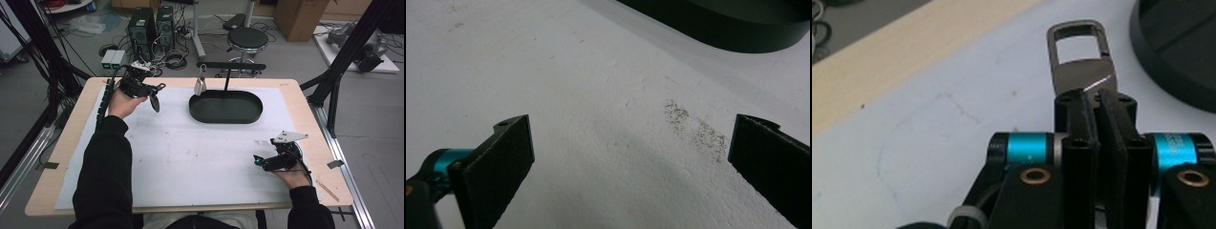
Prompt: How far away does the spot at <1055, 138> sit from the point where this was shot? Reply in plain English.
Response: That's 8.6 cm.

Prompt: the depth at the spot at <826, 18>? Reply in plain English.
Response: Somewhere near 127.0 cm.

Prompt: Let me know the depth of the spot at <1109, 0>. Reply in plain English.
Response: The spot at <1109, 0> sits about 30.8 cm away.

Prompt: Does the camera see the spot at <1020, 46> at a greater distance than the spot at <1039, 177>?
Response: yes

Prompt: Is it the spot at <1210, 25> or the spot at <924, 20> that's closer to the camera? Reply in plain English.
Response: The spot at <1210, 25> is closer.

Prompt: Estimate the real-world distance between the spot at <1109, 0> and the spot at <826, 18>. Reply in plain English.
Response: About 121.9 cm, straight-line.

